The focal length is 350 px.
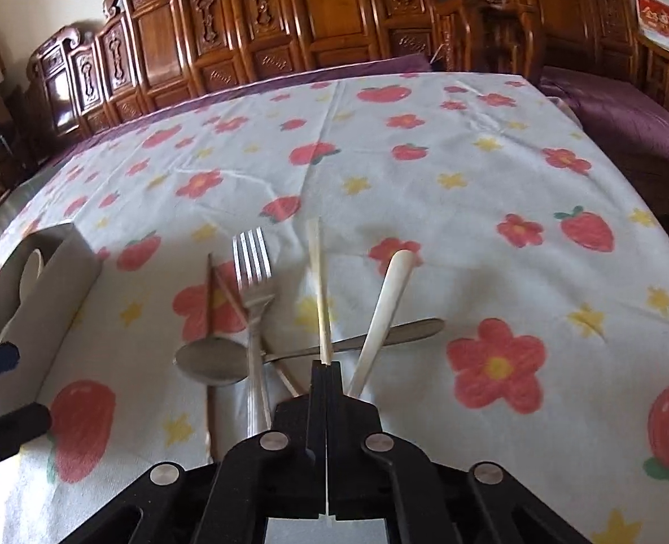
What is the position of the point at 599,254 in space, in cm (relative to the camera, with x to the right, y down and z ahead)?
(18.8, -1.5, 19.4)

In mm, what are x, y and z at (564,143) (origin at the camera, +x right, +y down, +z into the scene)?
(250, -142, 300)

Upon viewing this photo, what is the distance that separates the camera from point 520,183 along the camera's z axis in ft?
0.853

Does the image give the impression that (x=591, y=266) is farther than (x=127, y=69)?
No

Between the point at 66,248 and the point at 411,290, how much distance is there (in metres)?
0.282

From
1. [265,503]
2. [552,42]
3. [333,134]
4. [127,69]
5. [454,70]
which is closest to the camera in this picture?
[265,503]

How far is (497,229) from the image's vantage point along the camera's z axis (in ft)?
0.744

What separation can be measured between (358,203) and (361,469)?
0.736 feet

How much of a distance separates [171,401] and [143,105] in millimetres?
1489

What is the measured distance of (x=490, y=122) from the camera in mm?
347

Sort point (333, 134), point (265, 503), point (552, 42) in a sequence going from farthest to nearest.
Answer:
point (552, 42)
point (333, 134)
point (265, 503)

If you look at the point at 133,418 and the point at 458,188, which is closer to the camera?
the point at 133,418

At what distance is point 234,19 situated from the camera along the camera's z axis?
3.230 feet

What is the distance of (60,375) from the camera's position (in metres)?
0.203

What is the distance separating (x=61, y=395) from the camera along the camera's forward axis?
0.188 m

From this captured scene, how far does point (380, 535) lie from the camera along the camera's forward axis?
11.5 centimetres

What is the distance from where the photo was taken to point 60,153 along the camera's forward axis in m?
1.321

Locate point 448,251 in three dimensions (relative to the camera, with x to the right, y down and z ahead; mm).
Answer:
(75, -14, 221)

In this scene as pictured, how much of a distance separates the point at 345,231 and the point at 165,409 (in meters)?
0.171

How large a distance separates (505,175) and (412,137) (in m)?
0.112

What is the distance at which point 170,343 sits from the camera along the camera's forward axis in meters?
0.208

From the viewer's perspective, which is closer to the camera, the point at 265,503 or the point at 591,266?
the point at 265,503

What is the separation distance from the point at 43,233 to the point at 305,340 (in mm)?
315
